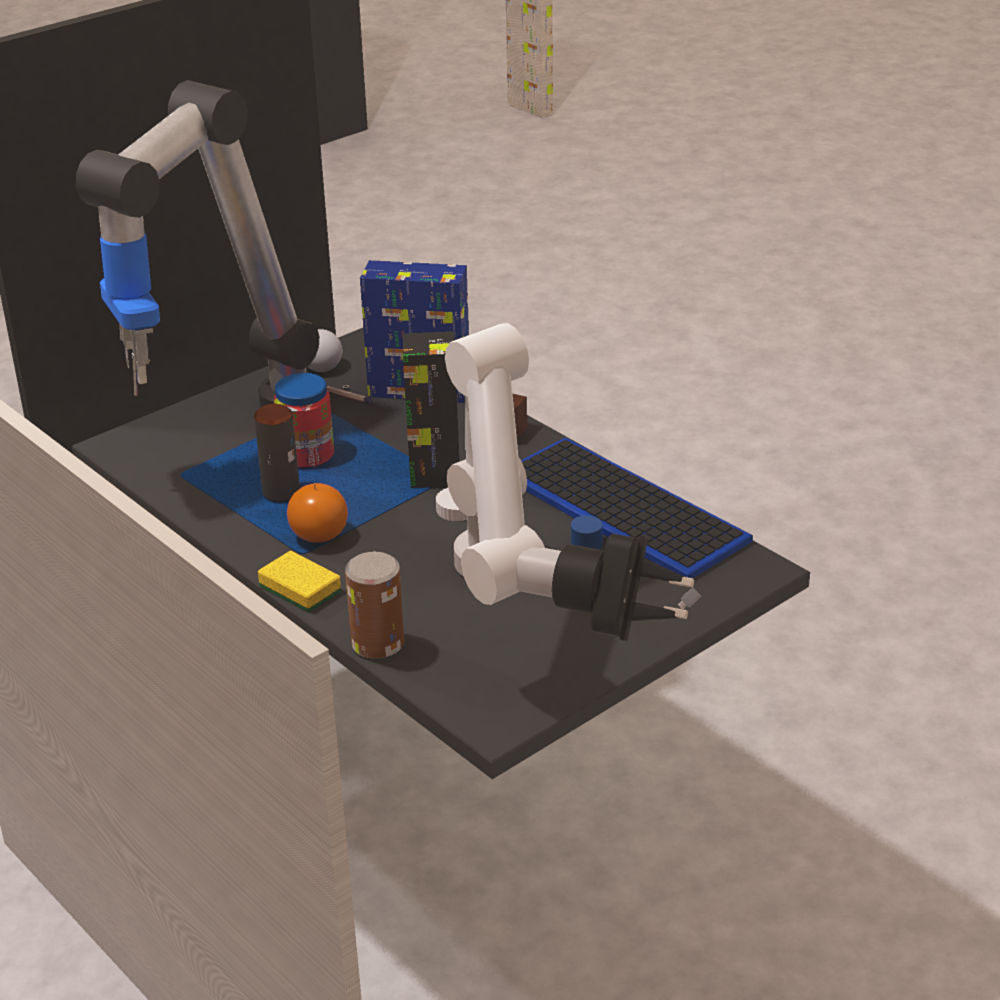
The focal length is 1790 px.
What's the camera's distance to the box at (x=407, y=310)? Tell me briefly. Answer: Estimated at 2.67 metres.
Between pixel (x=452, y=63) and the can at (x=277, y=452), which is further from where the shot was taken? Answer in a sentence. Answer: Pixel (x=452, y=63) is the farther one.
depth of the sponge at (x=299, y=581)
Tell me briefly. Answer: Estimated at 2.32 metres.
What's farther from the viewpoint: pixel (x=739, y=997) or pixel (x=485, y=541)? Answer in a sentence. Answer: It would be pixel (x=739, y=997).
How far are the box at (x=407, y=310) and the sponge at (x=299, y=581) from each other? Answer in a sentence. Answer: They're about 0.54 metres apart.
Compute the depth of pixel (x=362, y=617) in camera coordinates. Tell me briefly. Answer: Close to 2.18 metres.
